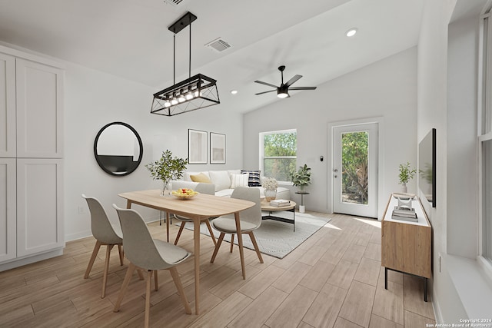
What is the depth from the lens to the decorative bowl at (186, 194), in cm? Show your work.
Edges: (171, 192), (197, 194)
Real span parallel to the image plane: about 28.9 cm
Span in pixels = sqrt((197 - 171)^2 + (194 - 192)^2) = 26 px
Focal length: about 210 px
Depth = focal length * real span / span in pixels = 210 * 28.9 / 26 = 233.4 cm
